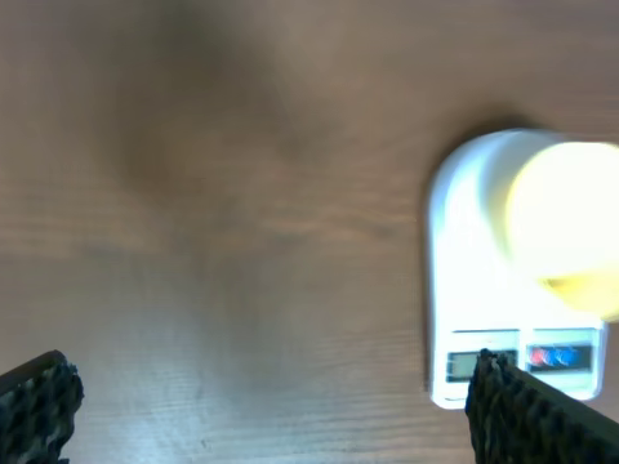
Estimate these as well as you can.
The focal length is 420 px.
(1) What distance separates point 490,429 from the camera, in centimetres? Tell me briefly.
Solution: From where the picture was taken, point 490,429 is about 9.4 centimeters away.
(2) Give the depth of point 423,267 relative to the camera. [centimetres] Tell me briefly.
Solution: Point 423,267 has a depth from the camera of 36.2 centimeters.
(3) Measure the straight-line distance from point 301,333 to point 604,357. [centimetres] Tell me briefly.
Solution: The 3D distance between point 301,333 and point 604,357 comes to 28.7 centimeters.
